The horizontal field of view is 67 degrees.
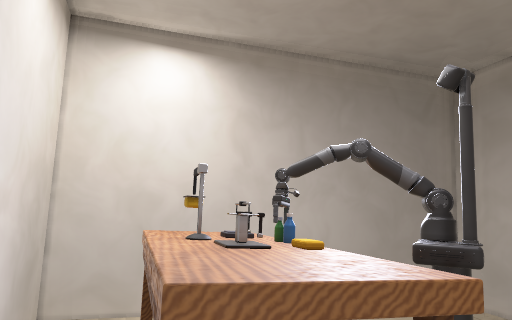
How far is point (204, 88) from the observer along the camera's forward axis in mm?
3719

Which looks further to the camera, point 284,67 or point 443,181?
point 443,181

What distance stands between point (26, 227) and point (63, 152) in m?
0.877

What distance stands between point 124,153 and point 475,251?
281.9 cm

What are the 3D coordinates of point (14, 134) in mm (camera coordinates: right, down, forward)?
(-1360, -144, 2180)

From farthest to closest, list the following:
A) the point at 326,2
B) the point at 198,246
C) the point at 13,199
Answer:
the point at 326,2 → the point at 13,199 → the point at 198,246

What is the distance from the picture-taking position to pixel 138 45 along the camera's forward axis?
3.581 meters

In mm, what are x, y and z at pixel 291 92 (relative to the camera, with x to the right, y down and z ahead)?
(366, -696, 3989)

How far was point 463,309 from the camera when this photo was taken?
883mm

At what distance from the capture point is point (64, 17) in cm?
319.9

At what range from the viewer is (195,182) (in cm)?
208.6

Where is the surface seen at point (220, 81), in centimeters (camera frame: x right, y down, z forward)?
(-34.6, -76.6, 377.5)

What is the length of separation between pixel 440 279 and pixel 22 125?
2360 millimetres

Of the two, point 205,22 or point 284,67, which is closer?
point 205,22

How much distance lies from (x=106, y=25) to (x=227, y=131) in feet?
4.777

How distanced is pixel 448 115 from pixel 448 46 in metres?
1.060

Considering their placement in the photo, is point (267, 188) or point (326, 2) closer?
point (326, 2)

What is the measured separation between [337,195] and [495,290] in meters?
1.829

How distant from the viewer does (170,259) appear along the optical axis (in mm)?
1043

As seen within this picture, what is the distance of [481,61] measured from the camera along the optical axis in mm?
4089

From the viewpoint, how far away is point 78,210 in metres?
3.264

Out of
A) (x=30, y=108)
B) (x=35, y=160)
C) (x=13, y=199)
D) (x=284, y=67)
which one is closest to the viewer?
(x=13, y=199)

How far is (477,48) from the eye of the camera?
12.427 feet
